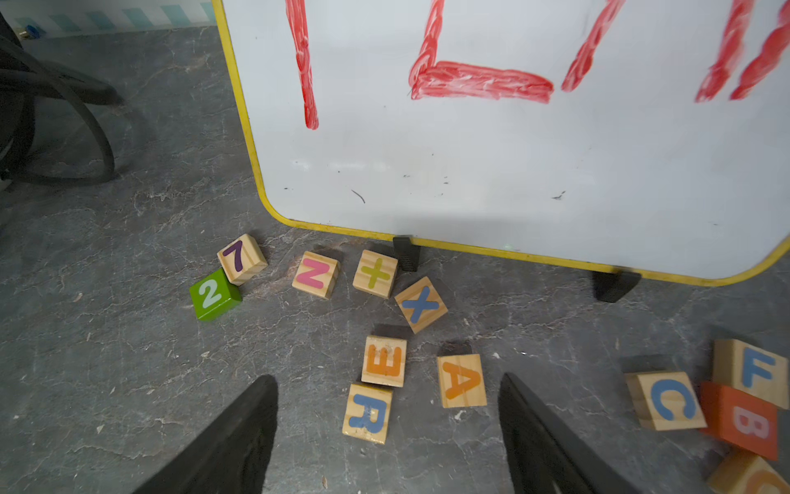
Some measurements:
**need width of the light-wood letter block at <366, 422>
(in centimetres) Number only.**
2.9

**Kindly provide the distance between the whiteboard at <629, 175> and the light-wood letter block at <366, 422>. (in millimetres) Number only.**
218

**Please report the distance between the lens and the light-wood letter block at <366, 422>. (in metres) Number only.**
0.186

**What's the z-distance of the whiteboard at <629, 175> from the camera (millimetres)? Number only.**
162

